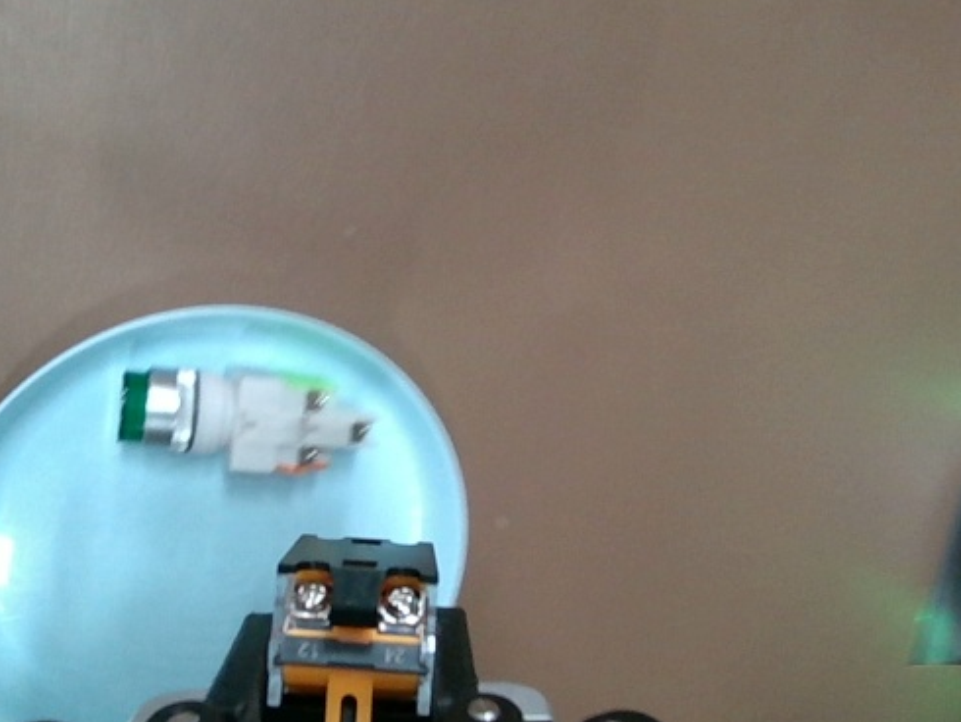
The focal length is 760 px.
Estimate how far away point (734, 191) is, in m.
0.34
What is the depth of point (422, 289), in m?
0.30
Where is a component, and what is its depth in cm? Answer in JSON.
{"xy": [281, 422], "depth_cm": 24.5}
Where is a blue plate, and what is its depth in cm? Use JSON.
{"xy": [97, 566], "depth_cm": 26.7}
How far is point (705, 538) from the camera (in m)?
0.38
